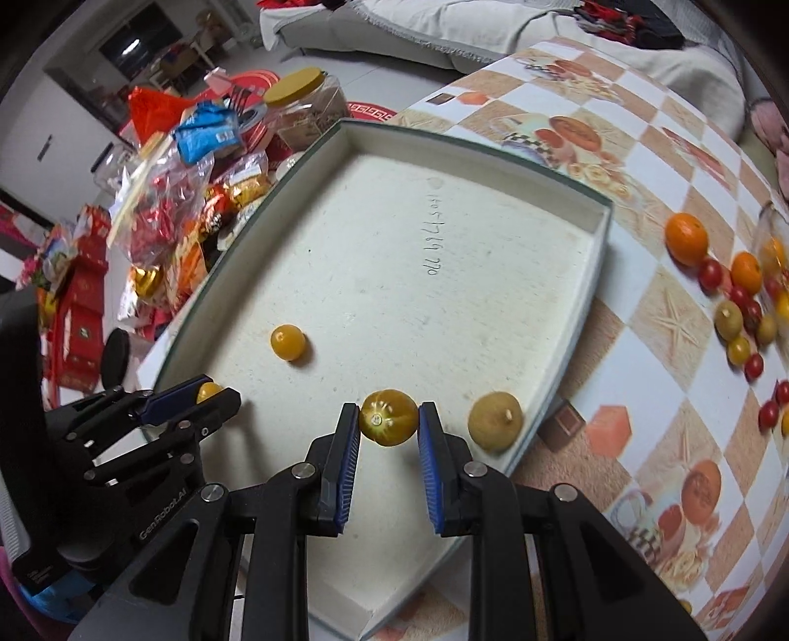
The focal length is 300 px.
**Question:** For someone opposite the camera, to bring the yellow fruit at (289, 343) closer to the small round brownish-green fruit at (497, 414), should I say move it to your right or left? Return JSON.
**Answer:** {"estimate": "left"}

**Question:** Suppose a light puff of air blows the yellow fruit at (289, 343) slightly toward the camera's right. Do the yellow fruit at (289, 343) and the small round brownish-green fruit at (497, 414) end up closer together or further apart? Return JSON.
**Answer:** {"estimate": "closer together"}

